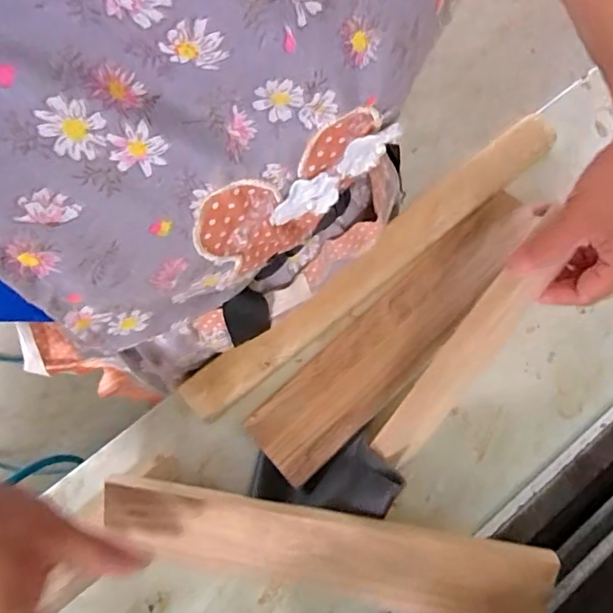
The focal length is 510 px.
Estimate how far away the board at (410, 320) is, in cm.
43.1
